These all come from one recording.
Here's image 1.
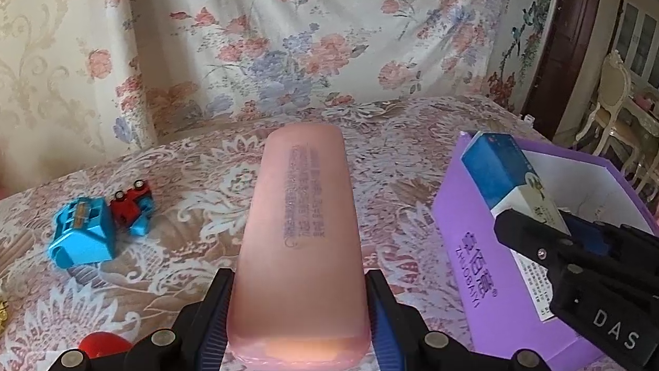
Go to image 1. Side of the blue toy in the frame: left.
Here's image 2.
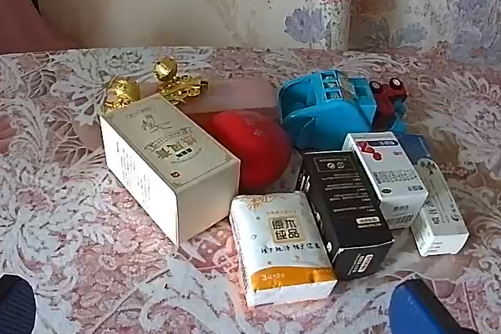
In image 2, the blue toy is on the right.
